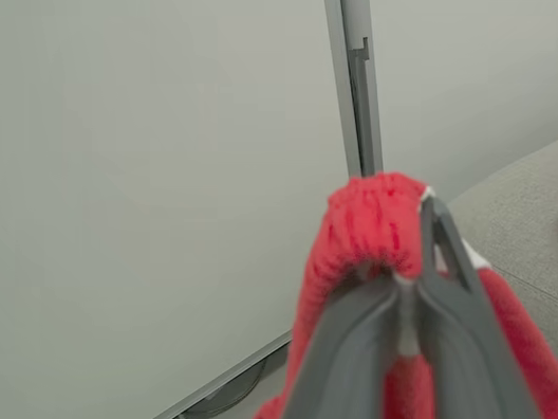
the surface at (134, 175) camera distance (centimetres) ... 65.5
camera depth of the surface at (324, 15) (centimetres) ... 70.4
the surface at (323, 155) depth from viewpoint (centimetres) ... 78.3
